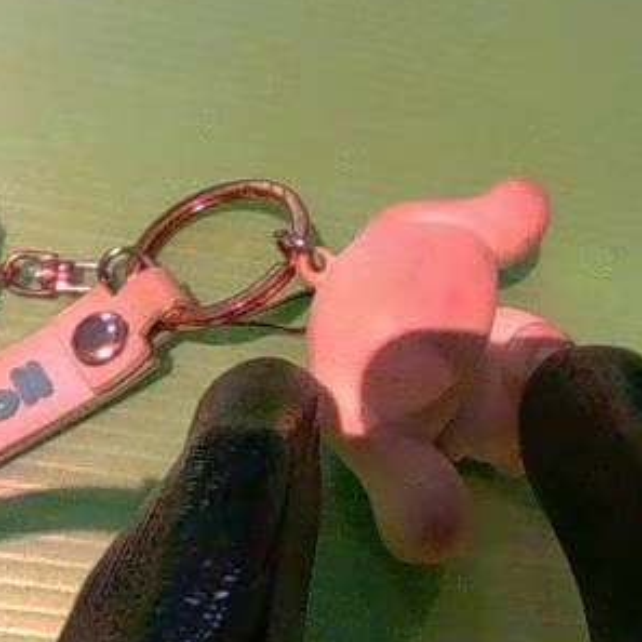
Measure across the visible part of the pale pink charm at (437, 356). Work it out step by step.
Actual span ≈ 4.6 cm
Edge pixels: (417, 202), (462, 545)
Span in the image = √((462 − 417)² + (545 − 202)²) = 346 px
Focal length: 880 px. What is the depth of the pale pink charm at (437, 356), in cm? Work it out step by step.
Distance from the camera = focal length × actual span / span in the image = 880 × 4.6 / 346 = 11.7 cm
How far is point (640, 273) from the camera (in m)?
0.140
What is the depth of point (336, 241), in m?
0.130
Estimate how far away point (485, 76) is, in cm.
15.2
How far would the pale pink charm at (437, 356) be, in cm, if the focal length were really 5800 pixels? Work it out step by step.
Distance from the camera = focal length × actual span / span in the image = 5800 × 4.6 / 346 = 77.1 cm
